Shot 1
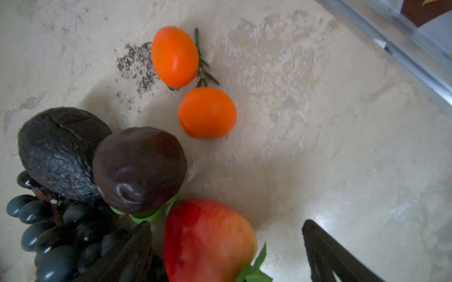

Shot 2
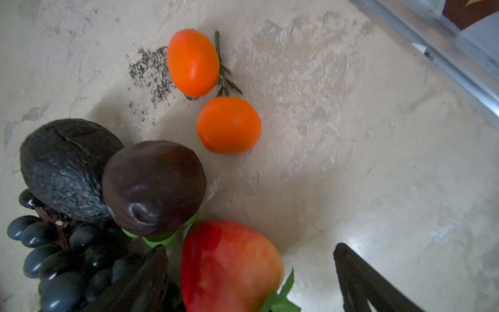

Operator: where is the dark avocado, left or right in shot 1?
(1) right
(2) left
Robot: (2)
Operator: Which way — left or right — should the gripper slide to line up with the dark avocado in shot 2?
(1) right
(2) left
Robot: (2)
